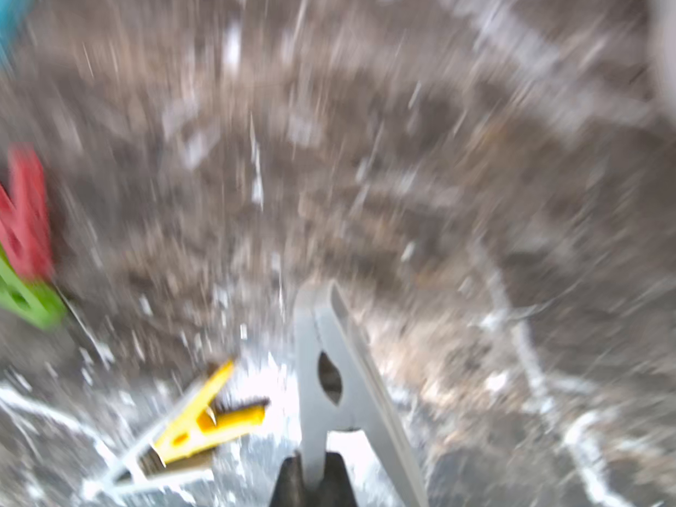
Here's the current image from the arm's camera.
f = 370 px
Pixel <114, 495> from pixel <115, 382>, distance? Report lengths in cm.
6.1 centimeters.
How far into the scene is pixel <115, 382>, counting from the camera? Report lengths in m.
0.183 meters.
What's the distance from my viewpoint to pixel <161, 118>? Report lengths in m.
0.171 meters.
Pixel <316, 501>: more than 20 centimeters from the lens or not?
No.
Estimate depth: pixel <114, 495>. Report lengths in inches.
7.4 inches.
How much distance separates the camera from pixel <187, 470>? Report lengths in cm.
17.2 centimeters.
